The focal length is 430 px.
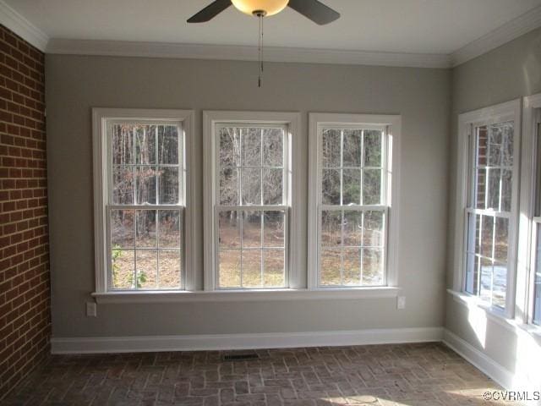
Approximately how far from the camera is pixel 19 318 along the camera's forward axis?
3266mm

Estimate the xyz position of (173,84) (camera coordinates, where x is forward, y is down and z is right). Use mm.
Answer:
(3846, -1069, -871)

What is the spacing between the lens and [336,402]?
3068mm

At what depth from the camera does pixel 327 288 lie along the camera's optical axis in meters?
4.09

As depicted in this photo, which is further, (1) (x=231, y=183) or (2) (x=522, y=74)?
(1) (x=231, y=183)

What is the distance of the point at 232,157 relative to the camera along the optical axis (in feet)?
13.0

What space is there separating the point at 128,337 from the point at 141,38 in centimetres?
265

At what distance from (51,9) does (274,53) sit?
1.79 metres

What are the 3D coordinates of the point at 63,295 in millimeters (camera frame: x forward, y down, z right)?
(3859, 836, -1866)

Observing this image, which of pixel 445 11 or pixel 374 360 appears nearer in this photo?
pixel 445 11

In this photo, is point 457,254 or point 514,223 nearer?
point 514,223

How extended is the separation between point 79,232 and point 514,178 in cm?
361

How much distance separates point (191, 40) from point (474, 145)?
104 inches

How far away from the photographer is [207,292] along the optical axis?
3928 mm

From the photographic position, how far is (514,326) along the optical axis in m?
3.18

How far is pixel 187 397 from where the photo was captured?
123 inches

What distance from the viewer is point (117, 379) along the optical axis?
339 cm

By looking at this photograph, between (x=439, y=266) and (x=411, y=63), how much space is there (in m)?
1.98

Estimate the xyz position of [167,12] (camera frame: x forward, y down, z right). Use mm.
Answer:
(3035, -1353, -729)

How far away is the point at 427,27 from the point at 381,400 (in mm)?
2833

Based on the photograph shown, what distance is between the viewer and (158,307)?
3.93m
